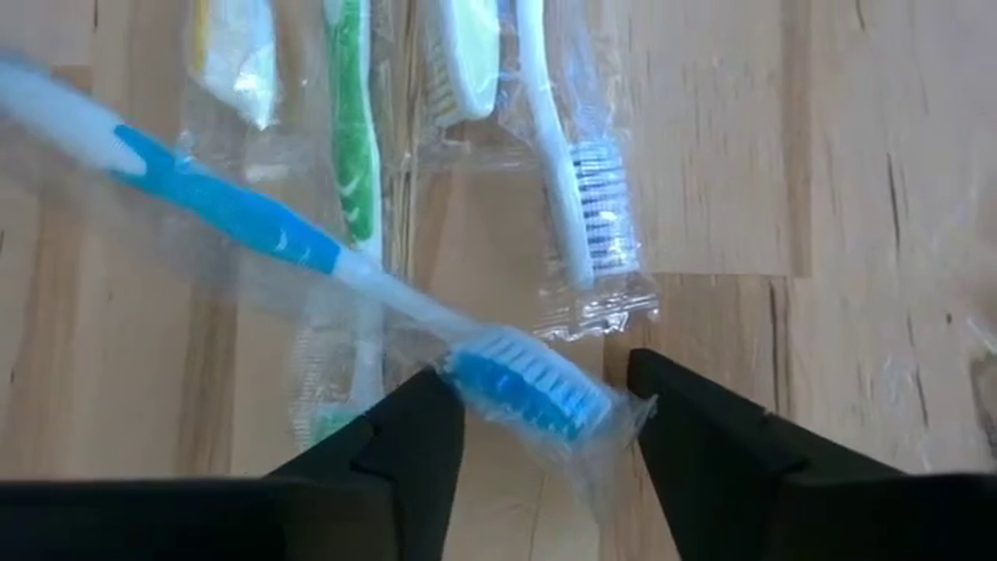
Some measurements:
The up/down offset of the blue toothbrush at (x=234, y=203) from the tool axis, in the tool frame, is 3.2 centimetres up.
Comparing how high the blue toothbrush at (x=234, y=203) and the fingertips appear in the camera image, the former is higher.
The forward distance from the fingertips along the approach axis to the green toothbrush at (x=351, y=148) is 2.2 centimetres.
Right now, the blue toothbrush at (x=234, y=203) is 8.1 centimetres from the gripper tips.
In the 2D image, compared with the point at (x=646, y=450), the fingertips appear higher.
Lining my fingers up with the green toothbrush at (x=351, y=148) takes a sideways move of 4.6 centimetres to the left.
